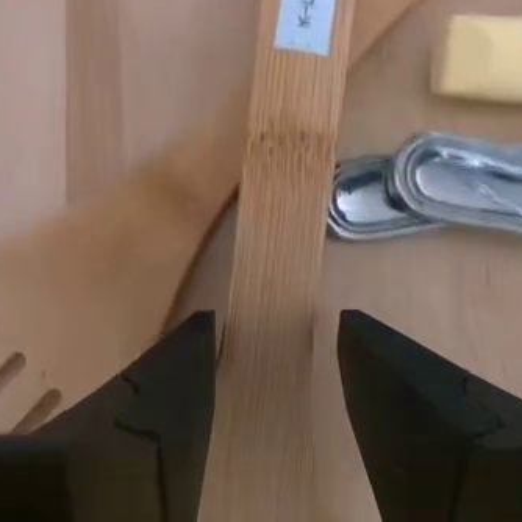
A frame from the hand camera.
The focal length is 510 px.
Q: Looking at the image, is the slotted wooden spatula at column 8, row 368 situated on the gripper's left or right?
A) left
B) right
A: A
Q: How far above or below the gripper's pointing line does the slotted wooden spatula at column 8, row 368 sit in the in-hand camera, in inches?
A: 0.6 inches down
